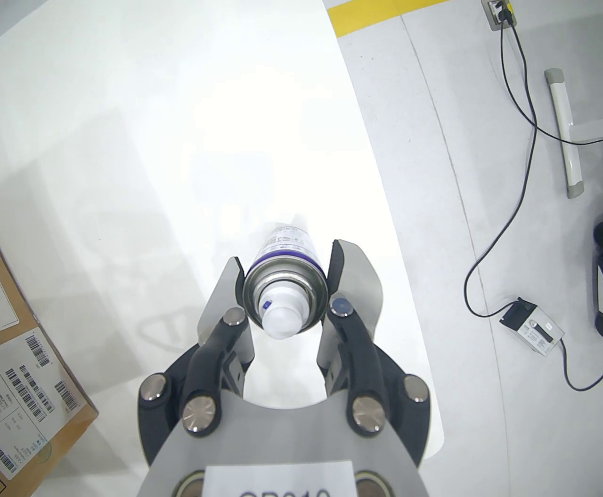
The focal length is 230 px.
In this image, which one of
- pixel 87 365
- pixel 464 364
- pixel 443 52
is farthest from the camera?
pixel 464 364

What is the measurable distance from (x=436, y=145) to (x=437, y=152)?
2.2 cm

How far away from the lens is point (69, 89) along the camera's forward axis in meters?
0.172

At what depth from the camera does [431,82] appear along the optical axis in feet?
2.273

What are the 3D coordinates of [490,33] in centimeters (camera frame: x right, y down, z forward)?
(68.0, -74.1, 65.9)

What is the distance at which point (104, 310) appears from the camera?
0.714 feet

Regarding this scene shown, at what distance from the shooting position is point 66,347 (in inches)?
8.94

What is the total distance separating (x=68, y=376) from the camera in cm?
23.7

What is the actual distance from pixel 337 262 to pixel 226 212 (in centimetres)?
12.3

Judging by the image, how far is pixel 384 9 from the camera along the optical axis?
0.650 meters

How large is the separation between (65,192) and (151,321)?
140mm

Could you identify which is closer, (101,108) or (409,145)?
(101,108)

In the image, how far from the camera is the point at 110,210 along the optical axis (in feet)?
0.643

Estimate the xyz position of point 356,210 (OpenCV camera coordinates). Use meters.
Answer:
(0.055, -0.032, 0.194)

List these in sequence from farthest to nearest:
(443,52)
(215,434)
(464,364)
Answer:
(464,364) > (443,52) > (215,434)

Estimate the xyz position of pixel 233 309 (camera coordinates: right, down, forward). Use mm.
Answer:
(-23, 24, 89)

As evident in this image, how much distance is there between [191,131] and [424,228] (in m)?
0.807

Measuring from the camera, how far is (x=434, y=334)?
84.9 cm

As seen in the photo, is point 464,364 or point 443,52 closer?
point 443,52

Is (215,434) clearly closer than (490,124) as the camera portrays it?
Yes

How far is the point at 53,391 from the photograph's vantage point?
22.0cm

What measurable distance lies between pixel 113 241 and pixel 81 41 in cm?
17.0

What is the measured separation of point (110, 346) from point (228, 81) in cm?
27.2
